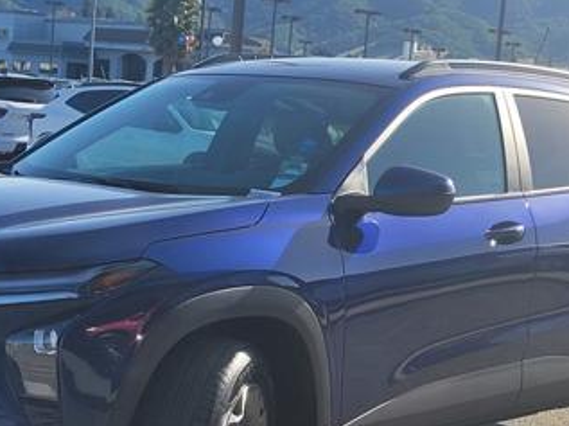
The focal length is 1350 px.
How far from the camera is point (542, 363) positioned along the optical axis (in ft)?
18.4

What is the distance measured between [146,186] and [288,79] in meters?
0.93

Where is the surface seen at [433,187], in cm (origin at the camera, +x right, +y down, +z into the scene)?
(51, -8, 469)

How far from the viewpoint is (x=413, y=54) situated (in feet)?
22.3

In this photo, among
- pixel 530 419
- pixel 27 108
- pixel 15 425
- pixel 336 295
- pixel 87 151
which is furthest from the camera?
pixel 27 108

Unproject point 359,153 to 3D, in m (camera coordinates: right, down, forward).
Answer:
(0.27, -0.21, 4.98)

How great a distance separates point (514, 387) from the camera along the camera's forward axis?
5.49 meters

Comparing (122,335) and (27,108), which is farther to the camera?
(27,108)

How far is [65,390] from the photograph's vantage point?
154 inches

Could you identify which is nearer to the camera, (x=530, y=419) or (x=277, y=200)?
(x=277, y=200)

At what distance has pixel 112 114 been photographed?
5.90m

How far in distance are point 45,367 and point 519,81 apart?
2.87m

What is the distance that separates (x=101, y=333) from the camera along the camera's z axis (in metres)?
3.96

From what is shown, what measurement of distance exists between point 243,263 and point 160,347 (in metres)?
0.45

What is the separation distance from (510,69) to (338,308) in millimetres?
1921

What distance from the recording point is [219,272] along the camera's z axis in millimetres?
4261

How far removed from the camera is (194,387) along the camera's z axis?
4160 mm

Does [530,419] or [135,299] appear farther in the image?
[530,419]

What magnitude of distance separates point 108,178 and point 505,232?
1.57 meters

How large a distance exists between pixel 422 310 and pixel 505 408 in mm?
823

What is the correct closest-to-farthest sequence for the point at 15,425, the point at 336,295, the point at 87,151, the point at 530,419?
the point at 15,425
the point at 336,295
the point at 87,151
the point at 530,419

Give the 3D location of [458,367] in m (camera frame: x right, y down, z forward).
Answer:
(0.66, 0.59, 5.19)

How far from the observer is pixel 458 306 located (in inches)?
202
